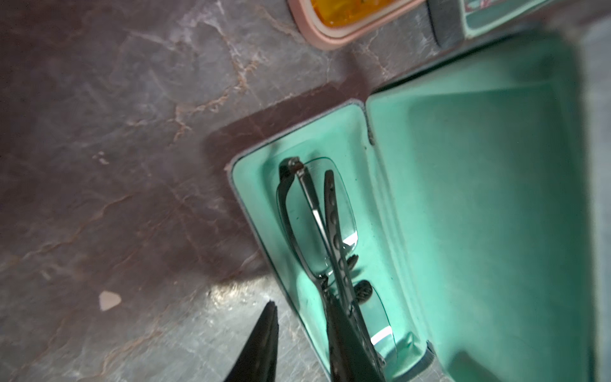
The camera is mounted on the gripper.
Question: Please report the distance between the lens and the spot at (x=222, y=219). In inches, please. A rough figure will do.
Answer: Around 4 in

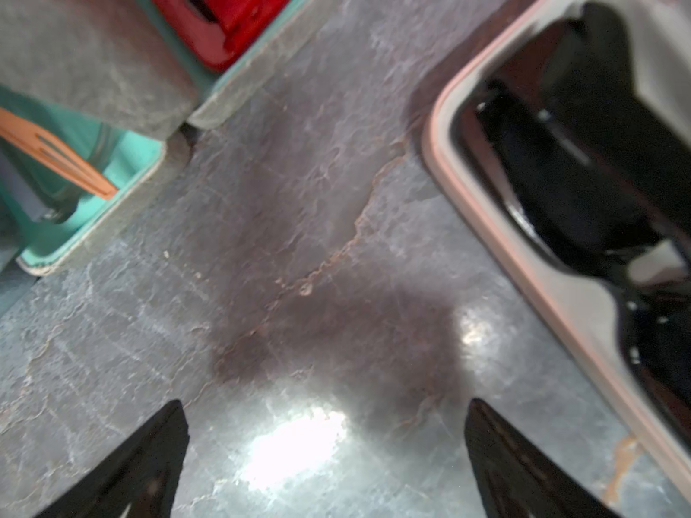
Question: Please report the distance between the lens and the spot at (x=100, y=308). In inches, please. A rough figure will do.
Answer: Around 4 in

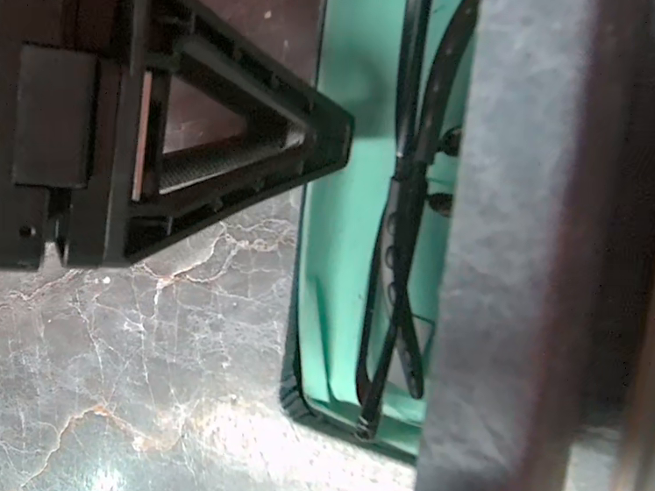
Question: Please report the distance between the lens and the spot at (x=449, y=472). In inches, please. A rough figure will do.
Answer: Around 4 in

